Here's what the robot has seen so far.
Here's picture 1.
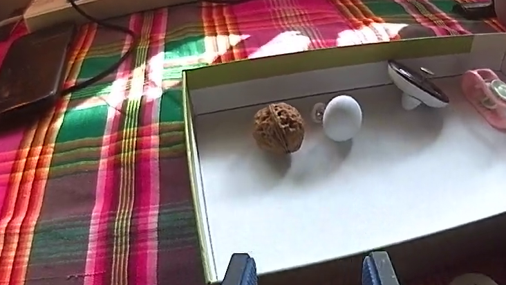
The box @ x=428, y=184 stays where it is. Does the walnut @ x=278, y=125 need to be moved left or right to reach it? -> right
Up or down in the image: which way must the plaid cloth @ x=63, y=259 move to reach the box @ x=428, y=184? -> up
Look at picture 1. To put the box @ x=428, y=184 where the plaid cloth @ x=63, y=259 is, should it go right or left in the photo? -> left
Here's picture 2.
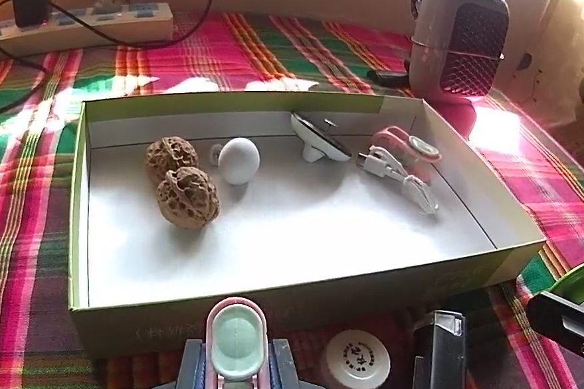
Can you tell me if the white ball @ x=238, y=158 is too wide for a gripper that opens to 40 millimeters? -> no
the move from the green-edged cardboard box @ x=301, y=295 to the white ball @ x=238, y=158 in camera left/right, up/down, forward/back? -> left by 23 millimeters, up by 66 millimeters and forward by 68 millimeters
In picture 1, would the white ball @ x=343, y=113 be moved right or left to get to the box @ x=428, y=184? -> right
